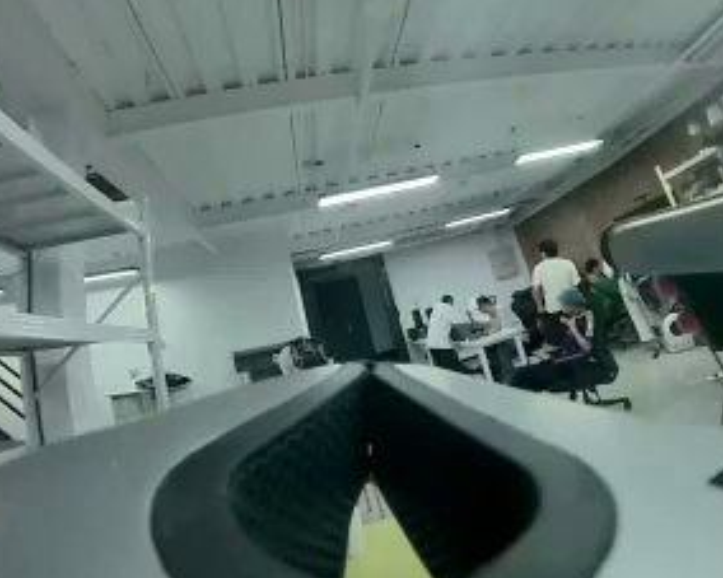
Along the viewing direction, how far away is pixel (x=540, y=212) (feet)? A rough figure will do.

About 19 feet.

How far is pixel (x=52, y=14) from me, looking through this camera (feet)? A rough figure will do.

Somewhere near 4 feet.

Compute the depth of pixel (x=82, y=136) in camera coordinates. Give it in feet. A rough figure will do.

Estimated at 6 feet.

